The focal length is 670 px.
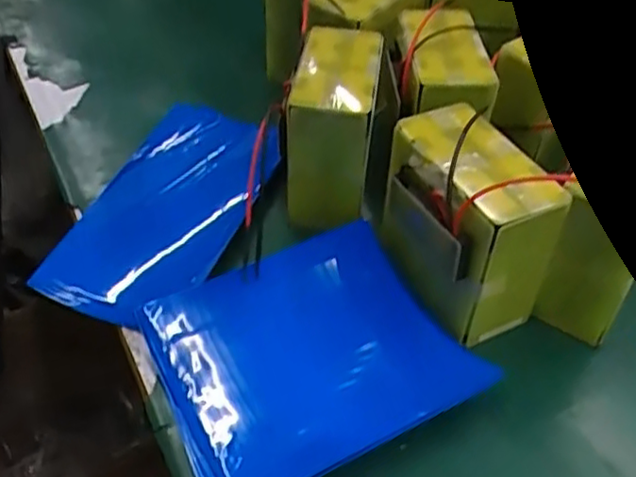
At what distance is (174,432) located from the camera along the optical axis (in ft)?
1.67

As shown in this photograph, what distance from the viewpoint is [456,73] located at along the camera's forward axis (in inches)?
24.53

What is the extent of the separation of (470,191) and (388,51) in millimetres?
250

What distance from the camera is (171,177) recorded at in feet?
2.27

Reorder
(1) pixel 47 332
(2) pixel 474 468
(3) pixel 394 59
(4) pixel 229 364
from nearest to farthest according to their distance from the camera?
1. (2) pixel 474 468
2. (4) pixel 229 364
3. (3) pixel 394 59
4. (1) pixel 47 332

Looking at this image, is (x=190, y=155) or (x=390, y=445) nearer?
(x=390, y=445)

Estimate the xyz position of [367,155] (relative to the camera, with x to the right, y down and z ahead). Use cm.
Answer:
(4.5, -7.5, 60.7)

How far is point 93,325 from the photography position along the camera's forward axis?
1044 mm

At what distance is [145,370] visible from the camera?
555 millimetres

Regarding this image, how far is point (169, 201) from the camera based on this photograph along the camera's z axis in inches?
27.19

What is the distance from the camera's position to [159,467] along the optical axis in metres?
0.89

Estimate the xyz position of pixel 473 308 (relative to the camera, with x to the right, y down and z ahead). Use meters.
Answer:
(0.124, 0.056, 0.538)

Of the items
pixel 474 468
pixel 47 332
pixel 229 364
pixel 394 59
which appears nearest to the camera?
pixel 474 468

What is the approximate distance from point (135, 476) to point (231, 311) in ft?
1.42

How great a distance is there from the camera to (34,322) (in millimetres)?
1017

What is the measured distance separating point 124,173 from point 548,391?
0.45m

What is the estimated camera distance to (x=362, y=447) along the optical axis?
459 millimetres

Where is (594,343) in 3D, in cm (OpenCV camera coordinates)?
(23.6, 9.0, 57.6)

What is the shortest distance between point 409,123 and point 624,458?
0.999 ft

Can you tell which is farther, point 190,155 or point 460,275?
point 190,155

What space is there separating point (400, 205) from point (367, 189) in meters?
0.06

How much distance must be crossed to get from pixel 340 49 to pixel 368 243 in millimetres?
185

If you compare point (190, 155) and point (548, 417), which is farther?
point (190, 155)
